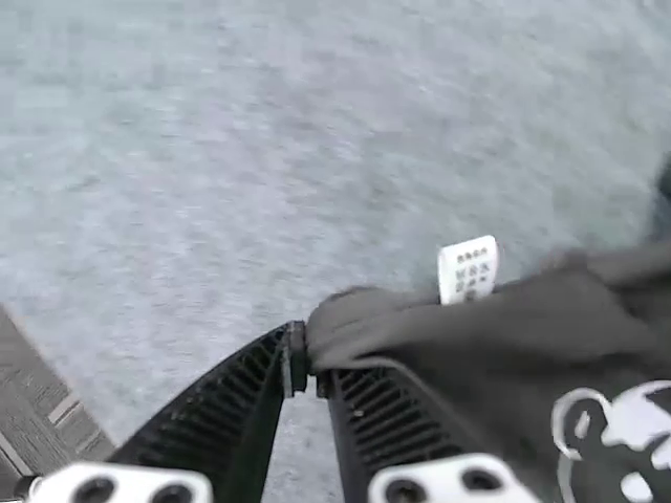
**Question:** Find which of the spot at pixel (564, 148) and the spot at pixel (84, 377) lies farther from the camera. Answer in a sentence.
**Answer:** That would be the spot at pixel (84, 377).

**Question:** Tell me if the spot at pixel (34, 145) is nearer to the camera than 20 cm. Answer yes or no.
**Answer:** no

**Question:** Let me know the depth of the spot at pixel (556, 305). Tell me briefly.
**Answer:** Close to 18 cm.

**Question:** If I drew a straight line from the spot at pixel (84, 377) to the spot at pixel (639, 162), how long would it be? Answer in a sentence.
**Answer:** It's about 27 cm.

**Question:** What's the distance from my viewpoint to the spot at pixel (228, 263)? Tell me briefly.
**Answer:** About 23 cm.

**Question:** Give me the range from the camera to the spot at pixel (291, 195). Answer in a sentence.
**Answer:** I'd say 22 cm.

